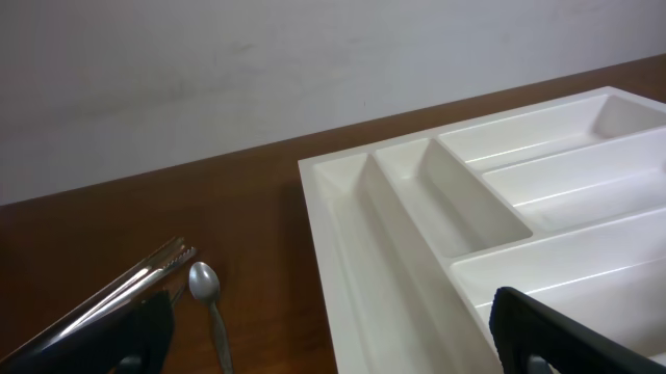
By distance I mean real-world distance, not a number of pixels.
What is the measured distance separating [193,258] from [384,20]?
46.2 cm

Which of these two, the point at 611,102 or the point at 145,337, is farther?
the point at 611,102

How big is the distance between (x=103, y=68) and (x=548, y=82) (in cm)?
77.6

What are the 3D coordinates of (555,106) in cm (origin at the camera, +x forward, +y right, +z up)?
(44.0, 29.1, 10.7)

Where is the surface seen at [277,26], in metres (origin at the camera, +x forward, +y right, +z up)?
(0.531, -0.090, 0.255)

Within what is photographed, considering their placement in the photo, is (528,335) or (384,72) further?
(384,72)

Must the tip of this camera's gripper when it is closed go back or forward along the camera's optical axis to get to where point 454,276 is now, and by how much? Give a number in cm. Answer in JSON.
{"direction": "forward", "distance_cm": 14.6}

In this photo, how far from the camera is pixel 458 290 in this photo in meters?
0.23

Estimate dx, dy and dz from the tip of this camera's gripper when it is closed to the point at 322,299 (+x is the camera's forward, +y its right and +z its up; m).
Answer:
(0.210, -0.010, -0.068)

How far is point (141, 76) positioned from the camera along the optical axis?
21.11 inches

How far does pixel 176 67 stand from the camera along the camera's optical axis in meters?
0.54

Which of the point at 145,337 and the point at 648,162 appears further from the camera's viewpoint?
the point at 648,162

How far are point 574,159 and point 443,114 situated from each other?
0.26 meters

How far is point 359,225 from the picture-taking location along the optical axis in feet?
1.26

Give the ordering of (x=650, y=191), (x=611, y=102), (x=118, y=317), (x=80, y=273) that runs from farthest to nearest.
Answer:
(x=611, y=102) → (x=80, y=273) → (x=650, y=191) → (x=118, y=317)

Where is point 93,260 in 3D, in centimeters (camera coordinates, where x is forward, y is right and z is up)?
(41.9, -30.2, -9.1)

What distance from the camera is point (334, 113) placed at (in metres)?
0.61

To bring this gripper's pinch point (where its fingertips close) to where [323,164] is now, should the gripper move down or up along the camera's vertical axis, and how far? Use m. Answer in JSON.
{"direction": "up", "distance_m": 0.063}

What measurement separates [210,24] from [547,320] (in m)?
0.58

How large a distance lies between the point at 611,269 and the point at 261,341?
11.66 inches

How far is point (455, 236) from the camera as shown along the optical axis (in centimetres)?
34.4

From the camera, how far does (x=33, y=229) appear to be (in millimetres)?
510

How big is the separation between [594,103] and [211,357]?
540mm

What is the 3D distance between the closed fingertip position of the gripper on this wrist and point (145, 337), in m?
0.05

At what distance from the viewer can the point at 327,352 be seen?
262mm

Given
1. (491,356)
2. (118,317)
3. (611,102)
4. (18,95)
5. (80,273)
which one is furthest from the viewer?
(18,95)

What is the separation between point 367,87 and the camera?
23.65 inches
